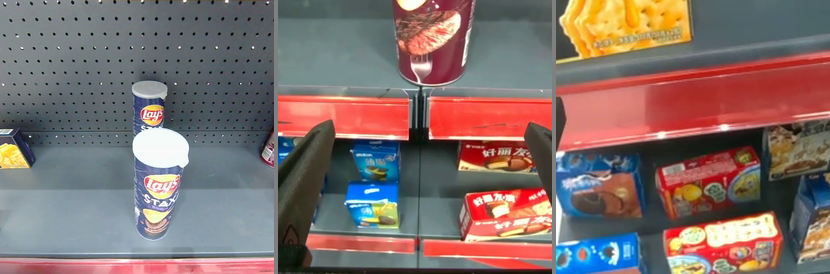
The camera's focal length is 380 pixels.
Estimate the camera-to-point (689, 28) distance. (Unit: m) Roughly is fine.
Roughly 0.22m.
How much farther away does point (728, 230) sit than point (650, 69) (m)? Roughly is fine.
Roughly 0.25m.
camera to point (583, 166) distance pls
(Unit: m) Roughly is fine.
Roughly 0.53m.
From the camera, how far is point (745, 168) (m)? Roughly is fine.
Roughly 0.53m.
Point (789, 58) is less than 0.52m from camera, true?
Yep.
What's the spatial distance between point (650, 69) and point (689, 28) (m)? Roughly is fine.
Roughly 0.03m.
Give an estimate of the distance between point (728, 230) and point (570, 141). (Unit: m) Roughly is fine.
Roughly 0.29m.
